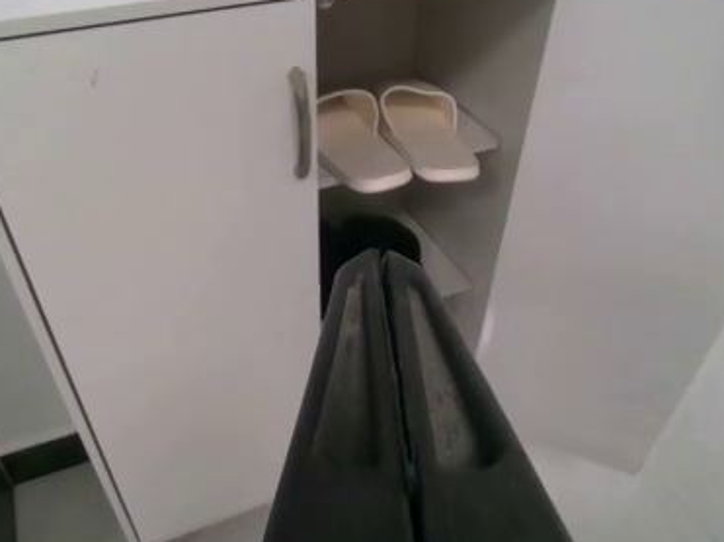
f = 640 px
**Question:** Tell me how far into the scene the white slippers at (401,133) sits, measured from the camera. I need it in mm.
**Answer:** 674 millimeters

**Question:** What is the distance between the camera and the spot at pixel (120,468)? I need it in mm.
**Answer:** 746 millimeters

**Question:** Is the spot at pixel (106,190) at a shallower depth than the spot at pixel (568,67)?
**Answer:** Yes

**Question:** depth of the spot at pixel (32,406)
I need it in mm.
**Answer:** 932 millimeters

**Question:** Hey, which is nearer the camera, the spot at pixel (537,43) or the spot at pixel (104,503)?
**Answer:** The spot at pixel (537,43)

**Question:** Find the distance between the spot at pixel (537,43) and the white slippers at (401,133). I need it in mm.
**Answer:** 155 millimeters

**Question:** What's the distance to the spot at pixel (449,271) from the camera position? I need it in mm.
**Answer:** 853 millimeters

**Question:** Find the real distance, not the image one, between the spot at pixel (568,67) and the spot at pixel (104,503). I need it in mm.
**Answer:** 896 millimeters

